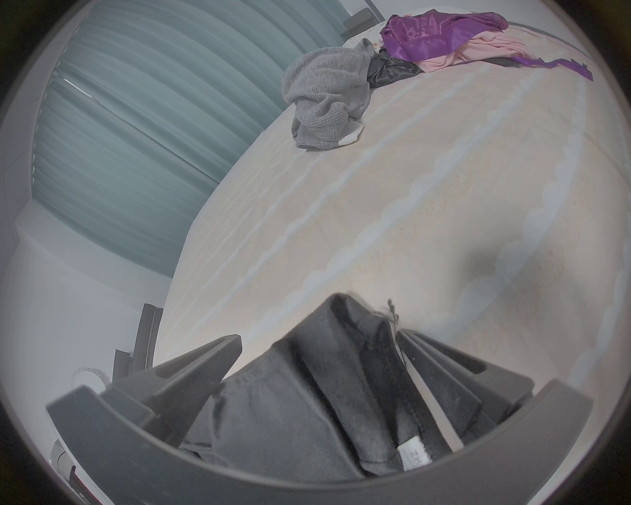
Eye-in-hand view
Looking through the camera, the surface at (200, 120) is about 88.8 centimeters away.
The distance between the lens and the surface at (385, 104) is 18.6 centimeters.
As the crow flies, the surface at (200, 120) to the surface at (385, 104) is 138.6 centimeters.
